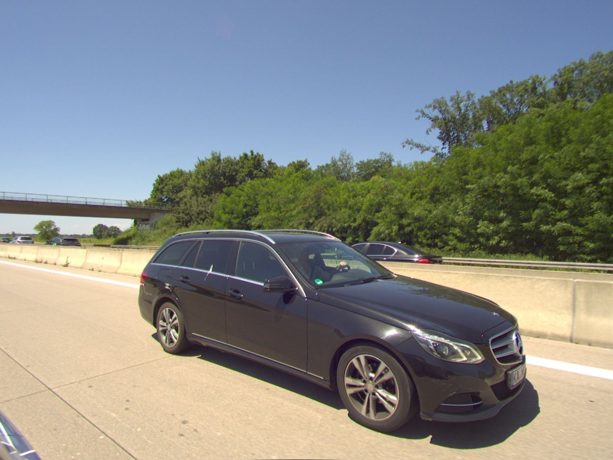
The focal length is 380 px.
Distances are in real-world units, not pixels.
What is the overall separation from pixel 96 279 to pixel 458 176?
2474 centimetres

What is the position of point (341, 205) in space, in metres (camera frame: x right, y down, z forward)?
(3.66, -2.51, 39.68)

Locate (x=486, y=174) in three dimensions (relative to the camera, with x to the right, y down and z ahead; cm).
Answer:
(1239, -374, 2652)

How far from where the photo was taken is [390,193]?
114 ft

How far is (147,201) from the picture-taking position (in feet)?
255

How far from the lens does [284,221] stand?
4109cm

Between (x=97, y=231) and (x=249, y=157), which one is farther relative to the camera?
(x=249, y=157)

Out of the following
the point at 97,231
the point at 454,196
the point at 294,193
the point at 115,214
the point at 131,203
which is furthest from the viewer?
the point at 131,203

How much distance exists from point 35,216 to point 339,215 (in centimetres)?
4820

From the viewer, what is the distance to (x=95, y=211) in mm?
59984

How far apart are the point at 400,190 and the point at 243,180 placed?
114 feet

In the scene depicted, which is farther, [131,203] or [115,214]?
[131,203]

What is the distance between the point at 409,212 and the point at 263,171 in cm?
4080

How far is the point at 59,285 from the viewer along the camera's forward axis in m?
11.0

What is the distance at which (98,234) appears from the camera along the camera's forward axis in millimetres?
6599

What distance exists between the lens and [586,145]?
2530 cm

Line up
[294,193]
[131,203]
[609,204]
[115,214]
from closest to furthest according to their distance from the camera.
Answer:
[609,204], [294,193], [115,214], [131,203]

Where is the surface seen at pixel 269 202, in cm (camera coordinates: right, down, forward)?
(-417, -305, 4332)

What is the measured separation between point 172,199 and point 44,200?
22653mm

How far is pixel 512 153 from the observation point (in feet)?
86.9

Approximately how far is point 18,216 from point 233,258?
64.5m

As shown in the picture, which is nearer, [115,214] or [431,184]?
[431,184]

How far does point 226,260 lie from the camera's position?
6331 millimetres
